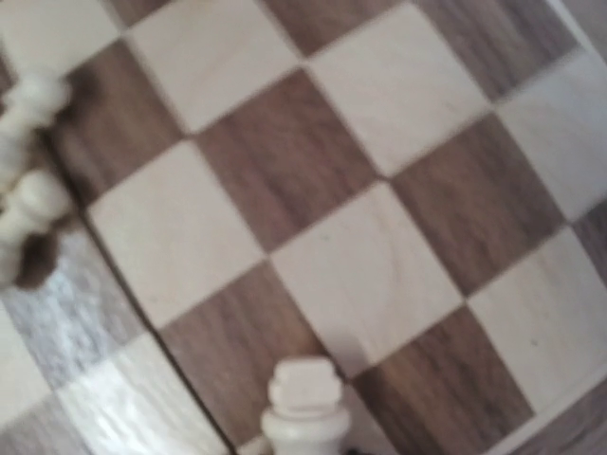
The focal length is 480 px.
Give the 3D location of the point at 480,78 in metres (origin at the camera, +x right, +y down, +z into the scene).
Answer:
(0.040, -0.033, 0.101)

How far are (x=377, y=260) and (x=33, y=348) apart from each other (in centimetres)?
7.9

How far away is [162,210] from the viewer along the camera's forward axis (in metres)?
0.10

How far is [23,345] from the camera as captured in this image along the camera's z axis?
10.0cm

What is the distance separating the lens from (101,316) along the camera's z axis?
0.328 ft

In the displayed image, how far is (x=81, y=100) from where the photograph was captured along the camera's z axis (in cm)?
10.3

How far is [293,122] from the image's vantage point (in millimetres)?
102

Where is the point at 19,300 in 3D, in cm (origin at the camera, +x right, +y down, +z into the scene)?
(-6.4, 1.7, 10.1)

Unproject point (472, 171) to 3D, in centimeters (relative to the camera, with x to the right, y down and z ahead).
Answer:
(3.7, -1.2, 10.0)

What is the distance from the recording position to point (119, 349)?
0.326ft

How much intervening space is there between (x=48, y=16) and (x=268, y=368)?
0.10 m

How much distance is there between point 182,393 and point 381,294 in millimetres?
47

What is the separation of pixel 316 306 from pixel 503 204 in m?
0.05

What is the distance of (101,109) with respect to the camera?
10.3cm

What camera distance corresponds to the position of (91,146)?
103mm

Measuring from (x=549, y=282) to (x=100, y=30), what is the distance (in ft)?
0.38

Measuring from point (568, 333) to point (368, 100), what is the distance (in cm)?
6.7

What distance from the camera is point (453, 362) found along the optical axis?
0.10m
